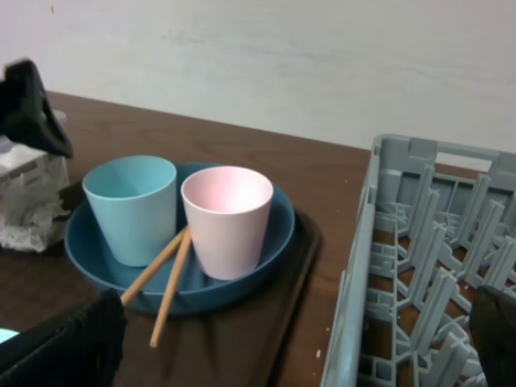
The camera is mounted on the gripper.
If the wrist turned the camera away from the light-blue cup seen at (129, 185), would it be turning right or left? right
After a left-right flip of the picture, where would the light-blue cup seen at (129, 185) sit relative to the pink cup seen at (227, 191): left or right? right
